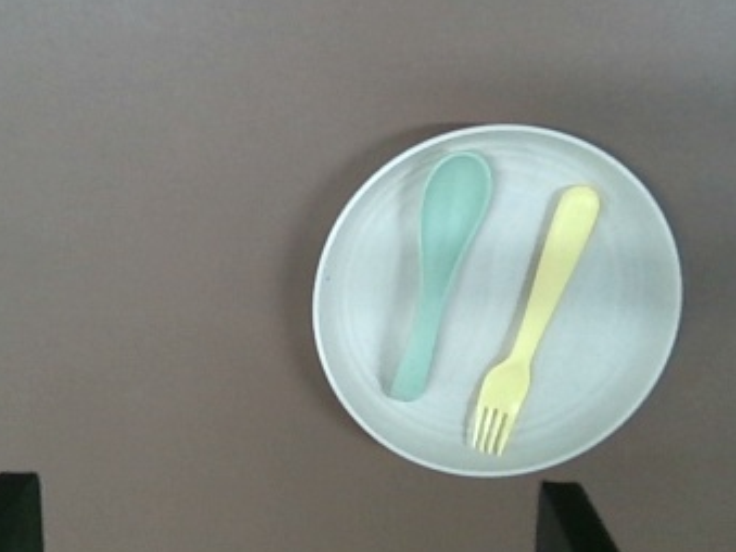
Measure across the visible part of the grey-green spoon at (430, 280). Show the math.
Actual size ~ 14.6 cm
Edges: (395, 398), (469, 153)
Apparent size = sqrt((469 - 395)**2 + (398 - 153)**2) = 256 px
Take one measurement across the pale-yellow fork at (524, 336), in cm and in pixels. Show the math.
Actual size ~ 16.3 cm
Edges: (479, 451), (584, 184)
Apparent size = sqrt((584 - 479)**2 + (451 - 184)**2) = 287 px
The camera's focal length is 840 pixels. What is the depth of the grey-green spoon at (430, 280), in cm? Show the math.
Distance = focal length * actual size / apparent size = 840 * 14.6 / 256 = 47.9 cm
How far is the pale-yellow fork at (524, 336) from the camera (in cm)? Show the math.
Distance = focal length * actual size / apparent size = 840 * 16.3 / 287 = 47.7 cm
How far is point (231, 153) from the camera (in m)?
0.455
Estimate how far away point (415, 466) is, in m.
0.499
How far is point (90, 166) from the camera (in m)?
0.454
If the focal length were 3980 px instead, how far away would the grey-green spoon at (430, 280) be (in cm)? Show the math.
Distance = focal length * actual size / apparent size = 3980 * 14.6 / 256 = 227.0 cm
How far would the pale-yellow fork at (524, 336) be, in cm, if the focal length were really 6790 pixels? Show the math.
Distance = focal length * actual size / apparent size = 6790 * 16.3 / 287 = 385.6 cm
